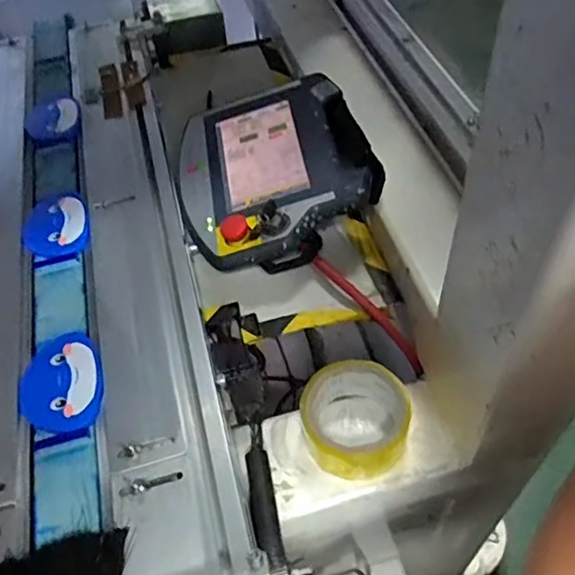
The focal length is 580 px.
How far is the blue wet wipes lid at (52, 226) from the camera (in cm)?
62.0
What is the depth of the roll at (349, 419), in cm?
53.5
